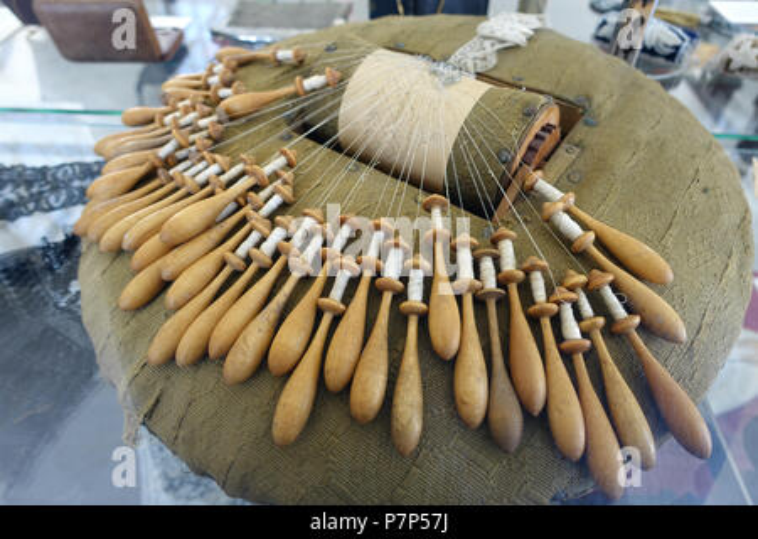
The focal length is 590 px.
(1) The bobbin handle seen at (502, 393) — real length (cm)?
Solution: 6.9 cm
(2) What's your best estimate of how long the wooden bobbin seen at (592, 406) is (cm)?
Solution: 9.6 cm
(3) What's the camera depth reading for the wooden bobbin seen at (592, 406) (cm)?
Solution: 26.6 cm
